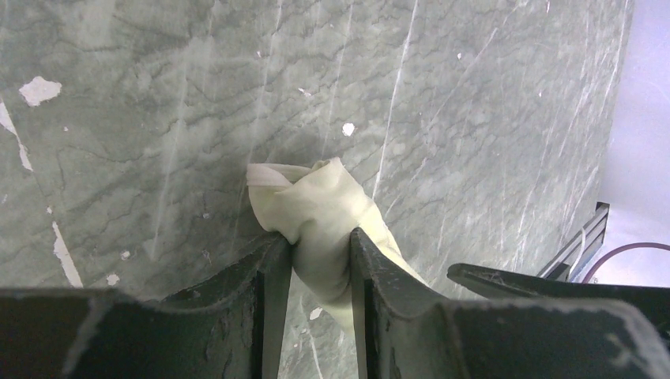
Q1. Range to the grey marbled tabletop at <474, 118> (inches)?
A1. Looks like 9.2 inches.

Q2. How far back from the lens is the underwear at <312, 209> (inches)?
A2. Around 4.9 inches.

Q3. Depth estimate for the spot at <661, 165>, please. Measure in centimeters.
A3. Roughly 47.9 centimeters.

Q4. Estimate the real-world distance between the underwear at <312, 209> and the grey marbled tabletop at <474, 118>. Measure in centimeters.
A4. That's roughly 16.2 centimeters.

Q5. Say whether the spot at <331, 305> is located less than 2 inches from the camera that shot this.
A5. no

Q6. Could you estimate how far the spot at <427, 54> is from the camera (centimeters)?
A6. 18.8 centimeters.

